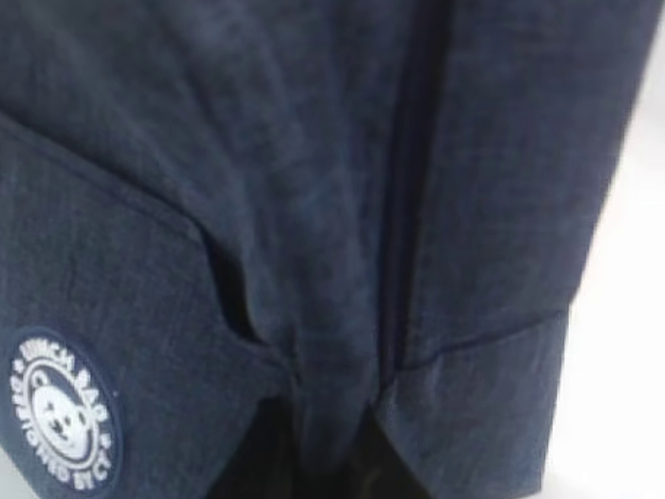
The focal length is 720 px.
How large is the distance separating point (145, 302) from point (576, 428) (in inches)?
6.69

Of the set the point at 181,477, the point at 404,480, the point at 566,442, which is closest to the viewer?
the point at 404,480

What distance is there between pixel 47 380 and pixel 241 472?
0.07 meters

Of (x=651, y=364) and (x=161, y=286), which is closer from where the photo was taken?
(x=161, y=286)

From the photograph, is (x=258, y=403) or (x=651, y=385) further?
(x=651, y=385)

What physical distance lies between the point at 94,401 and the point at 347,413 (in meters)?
0.06

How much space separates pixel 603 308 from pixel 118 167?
0.21 meters

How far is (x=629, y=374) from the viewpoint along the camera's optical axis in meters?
0.26

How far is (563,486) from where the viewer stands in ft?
0.73

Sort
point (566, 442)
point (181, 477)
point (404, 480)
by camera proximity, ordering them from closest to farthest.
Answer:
point (404, 480) < point (181, 477) < point (566, 442)

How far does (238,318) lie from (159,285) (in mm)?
16

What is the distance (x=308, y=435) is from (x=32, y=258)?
6.9 cm

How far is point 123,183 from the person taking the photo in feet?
0.38

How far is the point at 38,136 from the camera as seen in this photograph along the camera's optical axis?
124 millimetres

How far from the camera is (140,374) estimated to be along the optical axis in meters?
0.12

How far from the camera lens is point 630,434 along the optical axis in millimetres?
239

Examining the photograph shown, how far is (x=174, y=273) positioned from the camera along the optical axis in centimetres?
11.3

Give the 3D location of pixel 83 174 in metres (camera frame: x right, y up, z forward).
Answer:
(-0.042, 0.013, 0.120)

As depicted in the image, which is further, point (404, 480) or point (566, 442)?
point (566, 442)

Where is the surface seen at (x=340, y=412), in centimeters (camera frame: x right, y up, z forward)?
(0.1, -2.5, 11.1)

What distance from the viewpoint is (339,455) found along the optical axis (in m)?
0.10

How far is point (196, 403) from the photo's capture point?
0.12 m

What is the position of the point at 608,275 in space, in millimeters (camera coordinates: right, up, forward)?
(108, -10, 287)
